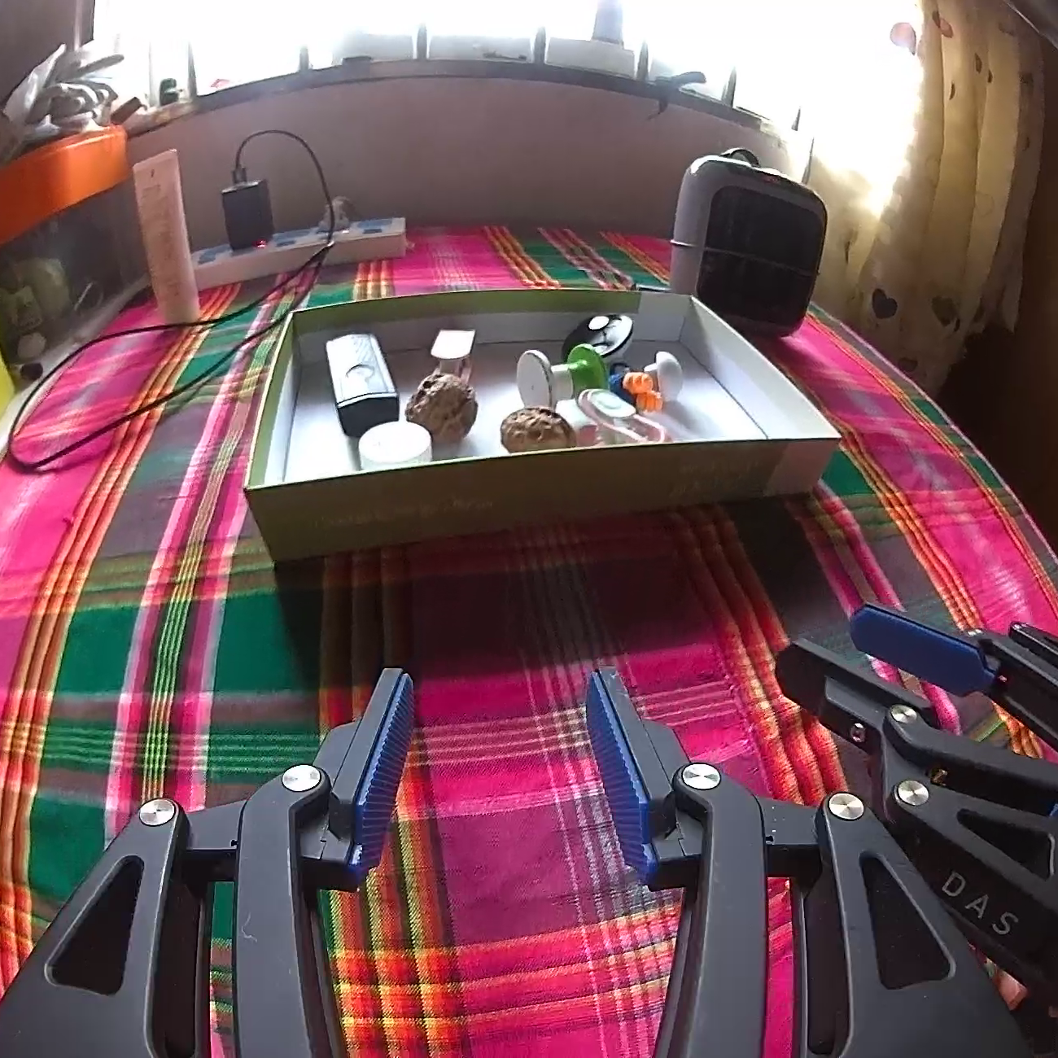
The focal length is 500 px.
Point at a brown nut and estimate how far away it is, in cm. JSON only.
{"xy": [532, 427], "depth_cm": 18.4}
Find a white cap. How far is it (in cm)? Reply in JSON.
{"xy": [397, 442], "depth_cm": 18.1}
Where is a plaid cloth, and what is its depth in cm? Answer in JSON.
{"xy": [112, 644], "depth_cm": 14.0}
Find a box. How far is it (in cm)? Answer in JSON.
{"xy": [474, 494], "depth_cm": 16.4}
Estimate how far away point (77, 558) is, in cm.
16.3
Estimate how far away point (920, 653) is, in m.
0.12
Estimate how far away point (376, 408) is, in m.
0.20
